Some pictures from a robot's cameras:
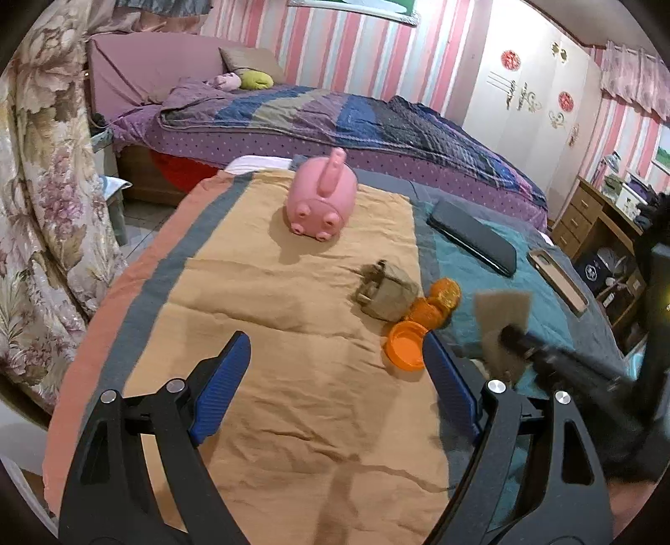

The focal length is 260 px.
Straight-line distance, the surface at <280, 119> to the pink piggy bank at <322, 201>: 74 centimeters.
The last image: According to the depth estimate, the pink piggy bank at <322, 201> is 25 centimeters from the camera.
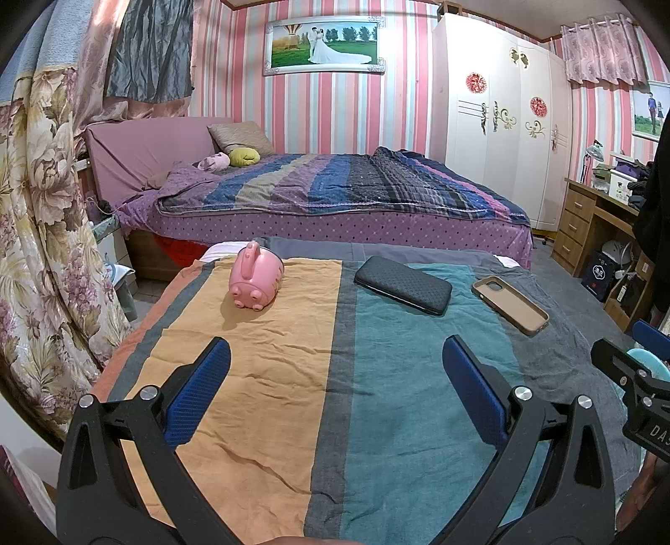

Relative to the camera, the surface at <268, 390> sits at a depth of 24 centimeters.
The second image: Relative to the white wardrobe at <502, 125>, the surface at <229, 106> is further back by 67 centimeters.
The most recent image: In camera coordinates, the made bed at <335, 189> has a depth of 98 centimeters.
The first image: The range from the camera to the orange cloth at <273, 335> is 18 centimeters.
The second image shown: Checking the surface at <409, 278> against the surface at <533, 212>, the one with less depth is the surface at <409, 278>.
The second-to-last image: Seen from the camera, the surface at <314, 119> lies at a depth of 82 centimeters.
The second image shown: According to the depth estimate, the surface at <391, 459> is 18 centimeters from the camera.
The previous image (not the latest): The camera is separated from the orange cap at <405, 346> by 19 centimeters.
